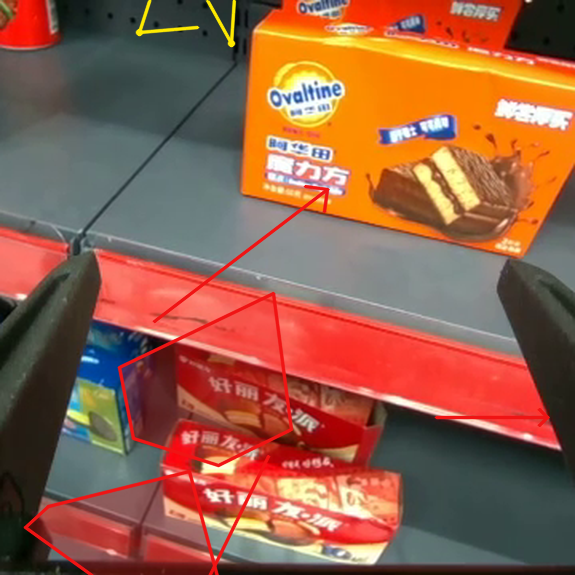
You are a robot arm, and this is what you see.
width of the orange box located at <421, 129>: 11 cm
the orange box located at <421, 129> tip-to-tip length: 18 cm
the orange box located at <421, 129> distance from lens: 28 cm
